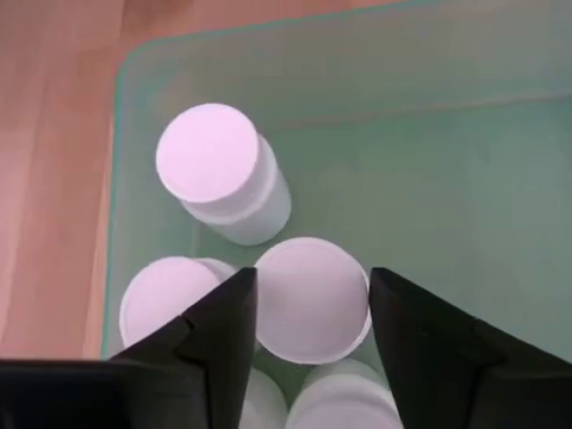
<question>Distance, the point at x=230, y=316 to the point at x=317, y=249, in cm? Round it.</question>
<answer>About 4 cm apart.</answer>
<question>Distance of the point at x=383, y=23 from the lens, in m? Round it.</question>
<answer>That's 0.21 m.</answer>
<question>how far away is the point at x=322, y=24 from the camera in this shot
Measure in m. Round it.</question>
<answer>Estimated at 0.22 m.</answer>
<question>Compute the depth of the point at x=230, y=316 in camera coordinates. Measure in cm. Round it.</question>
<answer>7 cm.</answer>
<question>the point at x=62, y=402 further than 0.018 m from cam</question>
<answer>yes</answer>
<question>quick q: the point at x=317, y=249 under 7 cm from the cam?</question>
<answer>no</answer>
